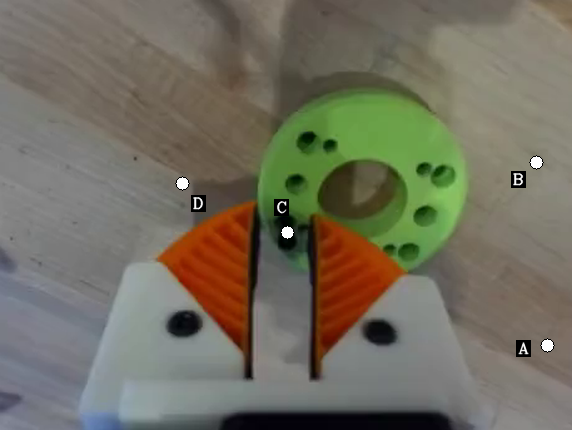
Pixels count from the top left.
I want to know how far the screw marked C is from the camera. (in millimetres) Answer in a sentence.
The camera is 214 mm from the screw marked C.
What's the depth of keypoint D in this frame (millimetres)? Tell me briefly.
Estimated at 213 mm.
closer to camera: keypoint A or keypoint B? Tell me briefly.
Keypoint B, I think.
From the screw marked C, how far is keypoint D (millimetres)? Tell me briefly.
~54 mm
